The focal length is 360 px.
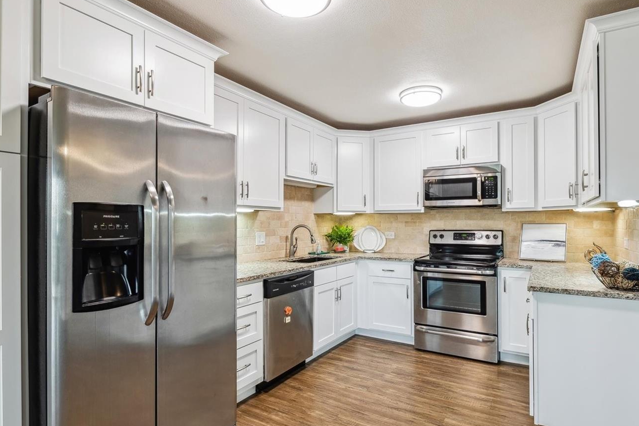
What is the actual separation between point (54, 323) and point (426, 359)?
2932mm

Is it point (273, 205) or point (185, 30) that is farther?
point (273, 205)

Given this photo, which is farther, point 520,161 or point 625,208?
point 520,161

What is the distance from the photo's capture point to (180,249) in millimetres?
1800

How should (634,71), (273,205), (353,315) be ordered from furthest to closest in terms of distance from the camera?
(353,315) → (273,205) → (634,71)

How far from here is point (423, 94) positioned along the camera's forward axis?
3.04 m

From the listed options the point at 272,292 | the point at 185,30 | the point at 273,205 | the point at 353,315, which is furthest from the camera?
the point at 353,315

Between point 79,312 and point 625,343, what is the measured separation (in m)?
2.54

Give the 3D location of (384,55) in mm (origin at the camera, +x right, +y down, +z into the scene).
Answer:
(453, -1085, 2500)

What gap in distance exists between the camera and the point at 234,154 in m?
2.12

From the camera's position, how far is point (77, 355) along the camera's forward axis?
1.42 metres

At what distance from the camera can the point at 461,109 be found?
12.0 feet

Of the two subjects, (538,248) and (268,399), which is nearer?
(268,399)

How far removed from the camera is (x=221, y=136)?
2049 mm

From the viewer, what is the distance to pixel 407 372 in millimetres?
2986

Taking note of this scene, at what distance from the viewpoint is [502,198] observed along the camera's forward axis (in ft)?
11.6

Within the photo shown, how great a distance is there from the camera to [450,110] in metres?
3.70

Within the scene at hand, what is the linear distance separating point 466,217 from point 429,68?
1899mm

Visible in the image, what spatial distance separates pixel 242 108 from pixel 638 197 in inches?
103

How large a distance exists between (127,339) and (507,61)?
290cm

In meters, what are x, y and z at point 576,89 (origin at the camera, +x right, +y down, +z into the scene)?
(2.07, -0.99, 2.84)

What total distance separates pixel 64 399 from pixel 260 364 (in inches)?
55.3

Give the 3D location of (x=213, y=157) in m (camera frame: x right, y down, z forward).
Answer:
(-0.57, -0.30, 1.99)
